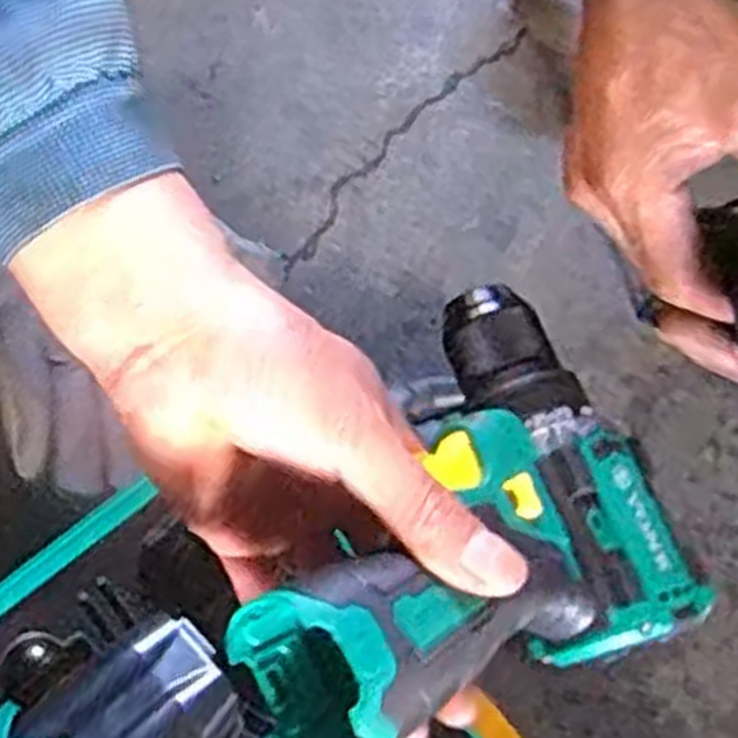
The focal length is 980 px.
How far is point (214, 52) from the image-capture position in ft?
1.979

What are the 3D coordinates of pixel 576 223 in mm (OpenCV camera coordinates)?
(122, -91, 618)

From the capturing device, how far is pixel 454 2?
25.17 inches

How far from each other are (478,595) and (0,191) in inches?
7.80

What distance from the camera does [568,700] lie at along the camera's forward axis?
567mm

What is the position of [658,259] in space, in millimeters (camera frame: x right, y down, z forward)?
(102, -42, 378)

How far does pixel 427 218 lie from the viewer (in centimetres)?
60.5

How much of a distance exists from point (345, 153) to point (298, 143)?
0.099 ft

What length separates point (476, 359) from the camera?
0.417 metres

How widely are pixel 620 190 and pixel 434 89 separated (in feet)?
0.941

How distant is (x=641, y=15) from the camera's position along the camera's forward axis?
36.3cm

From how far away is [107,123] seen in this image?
1.022 feet

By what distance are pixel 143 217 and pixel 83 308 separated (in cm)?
3.6

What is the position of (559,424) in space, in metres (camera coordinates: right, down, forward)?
(0.067, 0.018, 0.382)

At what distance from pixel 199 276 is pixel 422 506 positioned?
3.91 inches

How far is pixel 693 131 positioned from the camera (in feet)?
1.170

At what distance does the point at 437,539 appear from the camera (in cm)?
31.8
